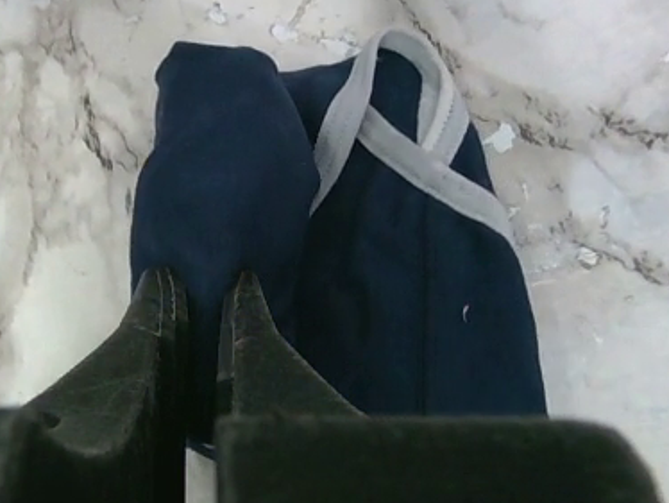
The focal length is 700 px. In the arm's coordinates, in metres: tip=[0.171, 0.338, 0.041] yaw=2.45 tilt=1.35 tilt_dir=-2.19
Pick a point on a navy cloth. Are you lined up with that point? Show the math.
Navy cloth: at (396, 290)
Going straight down, the gripper lands at: (212, 290)
Gap right in the image ~ 0.036 m
Gap up in the image ~ 0.002 m
Image right, in the arm's axes = (cos(yaw), sin(yaw)) = (cos(2.45), sin(2.45)) = (-0.770, 0.638)
Image up, in the arm's axes = (-sin(yaw), cos(yaw)) = (-0.638, -0.770)
Move = gap right * image right + gap up * image up = 0.036 * (-0.770, 0.638) + 0.002 * (-0.638, -0.770) = (-0.029, 0.021) m
New position = tip + move = (0.171, 0.338) + (-0.029, 0.021) = (0.142, 0.359) m
Distance to move = sqrt((-0.029)**2 + 0.021**2) = 0.036 m
Lined up (within 0.02 m)? 0.036 >= 0.02, so no
